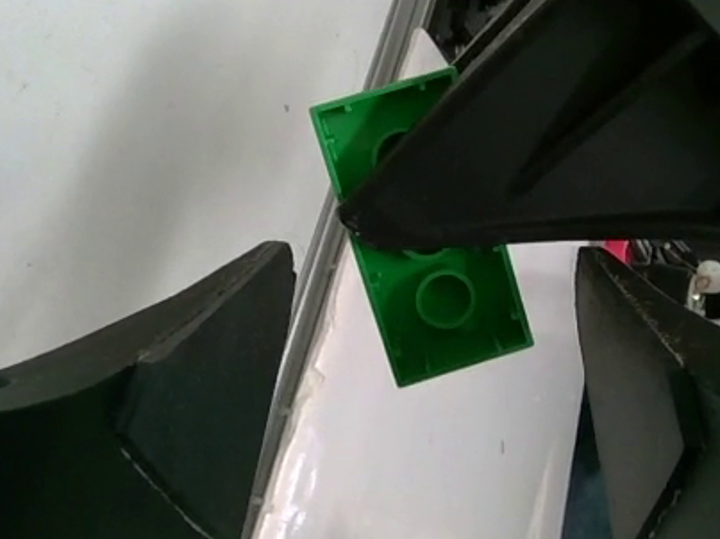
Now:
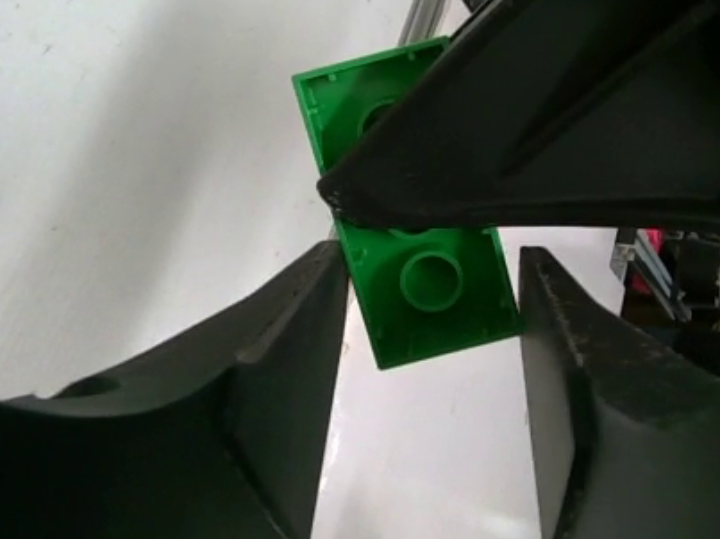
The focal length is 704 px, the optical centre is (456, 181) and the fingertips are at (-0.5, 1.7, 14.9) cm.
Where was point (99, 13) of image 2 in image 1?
[74, 52]
